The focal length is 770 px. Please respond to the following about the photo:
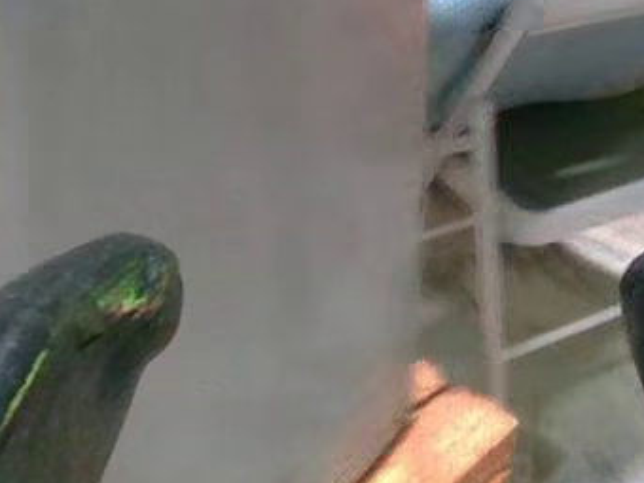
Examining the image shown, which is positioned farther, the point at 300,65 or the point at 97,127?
the point at 300,65

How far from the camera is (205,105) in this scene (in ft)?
1.409

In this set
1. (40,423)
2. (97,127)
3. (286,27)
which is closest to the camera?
(40,423)

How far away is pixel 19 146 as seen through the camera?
349 millimetres

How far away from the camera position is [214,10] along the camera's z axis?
41.2 centimetres

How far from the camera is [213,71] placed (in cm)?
42.5

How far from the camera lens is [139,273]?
9.1cm

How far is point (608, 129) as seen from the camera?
2.949 feet

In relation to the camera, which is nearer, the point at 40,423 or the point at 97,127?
the point at 40,423

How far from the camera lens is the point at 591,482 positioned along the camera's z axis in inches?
36.92

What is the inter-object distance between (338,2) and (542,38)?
33.2cm

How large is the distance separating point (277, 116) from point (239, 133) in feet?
0.108

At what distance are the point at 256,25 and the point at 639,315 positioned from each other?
37.8cm

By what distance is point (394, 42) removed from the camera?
558 millimetres

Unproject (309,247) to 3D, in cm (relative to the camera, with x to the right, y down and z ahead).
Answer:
(-0.8, 0.4, 55.4)

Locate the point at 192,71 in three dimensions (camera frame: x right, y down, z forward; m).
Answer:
(-0.070, -0.092, 0.414)

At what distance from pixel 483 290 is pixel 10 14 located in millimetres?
621

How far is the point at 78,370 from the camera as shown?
7.5 centimetres

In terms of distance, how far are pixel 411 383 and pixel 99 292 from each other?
71.7 centimetres

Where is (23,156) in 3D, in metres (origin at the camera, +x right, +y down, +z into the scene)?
(-0.136, -0.039, 0.351)

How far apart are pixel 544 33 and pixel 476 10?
9.5 centimetres

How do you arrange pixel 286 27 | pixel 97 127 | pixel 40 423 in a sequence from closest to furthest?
pixel 40 423, pixel 97 127, pixel 286 27
